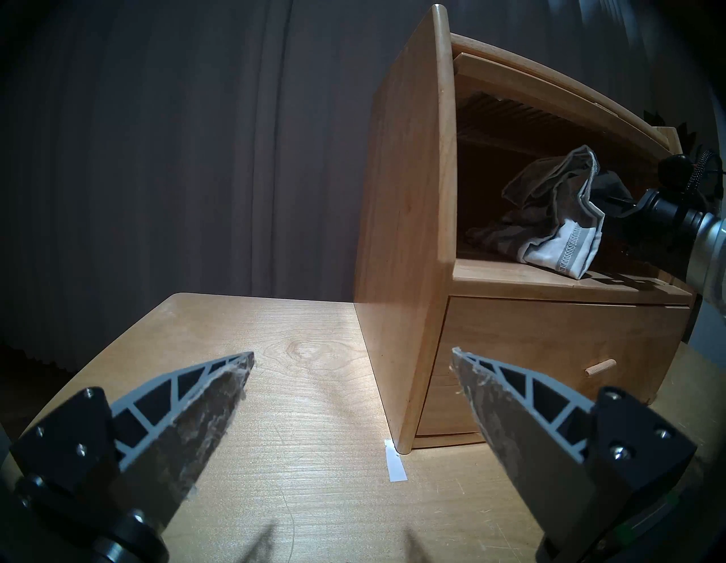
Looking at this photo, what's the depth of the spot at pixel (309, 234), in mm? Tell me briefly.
Around 998mm.

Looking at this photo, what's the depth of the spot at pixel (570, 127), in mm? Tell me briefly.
Around 248mm.

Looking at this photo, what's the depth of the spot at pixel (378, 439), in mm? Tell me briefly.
Around 255mm.

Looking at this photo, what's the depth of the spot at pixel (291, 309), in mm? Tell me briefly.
Around 504mm.

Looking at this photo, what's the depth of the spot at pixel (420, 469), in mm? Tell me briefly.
Around 226mm.

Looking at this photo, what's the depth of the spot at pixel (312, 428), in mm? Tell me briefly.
Around 260mm.

